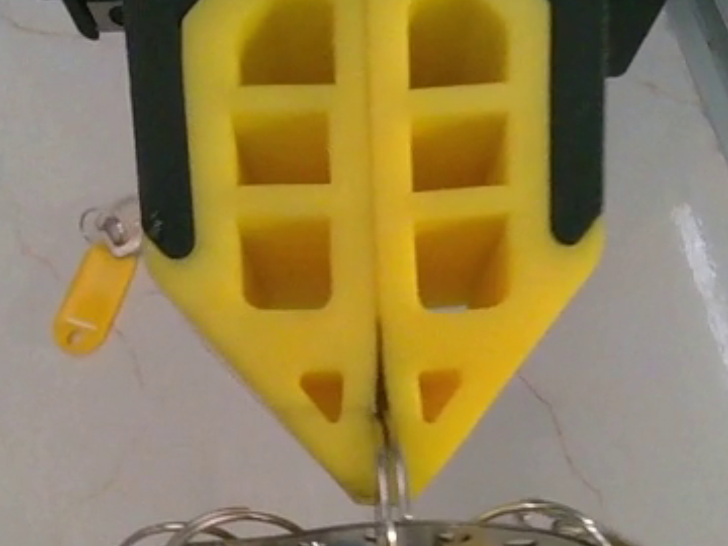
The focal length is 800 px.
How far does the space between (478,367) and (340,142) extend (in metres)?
0.029

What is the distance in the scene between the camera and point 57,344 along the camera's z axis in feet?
0.972

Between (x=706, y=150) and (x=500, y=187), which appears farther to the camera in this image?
(x=706, y=150)

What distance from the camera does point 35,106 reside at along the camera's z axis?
0.349 m

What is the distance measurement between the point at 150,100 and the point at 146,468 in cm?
20.9

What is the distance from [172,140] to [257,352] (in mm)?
25

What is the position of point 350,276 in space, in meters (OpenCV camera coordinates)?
(-0.002, 0.000, 0.089)

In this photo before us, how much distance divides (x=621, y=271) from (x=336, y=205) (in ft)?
0.670

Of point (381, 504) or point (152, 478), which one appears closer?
point (381, 504)

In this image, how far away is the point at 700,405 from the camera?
0.250m

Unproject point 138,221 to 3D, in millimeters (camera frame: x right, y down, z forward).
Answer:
(-90, -20, 313)

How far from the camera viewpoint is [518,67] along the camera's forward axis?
90 mm

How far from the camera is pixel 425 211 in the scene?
0.293 feet

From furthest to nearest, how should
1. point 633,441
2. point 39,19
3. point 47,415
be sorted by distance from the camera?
point 39,19, point 47,415, point 633,441

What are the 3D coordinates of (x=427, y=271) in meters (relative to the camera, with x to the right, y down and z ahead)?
(0.008, 0.000, 0.098)

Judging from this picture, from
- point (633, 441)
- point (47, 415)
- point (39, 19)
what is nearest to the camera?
point (633, 441)

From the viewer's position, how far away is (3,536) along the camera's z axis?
268 millimetres

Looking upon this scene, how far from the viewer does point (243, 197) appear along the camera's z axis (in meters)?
0.089

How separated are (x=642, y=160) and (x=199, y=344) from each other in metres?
0.170

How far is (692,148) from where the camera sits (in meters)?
0.287

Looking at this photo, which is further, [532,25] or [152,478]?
[152,478]

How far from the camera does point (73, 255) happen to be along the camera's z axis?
12.32 inches
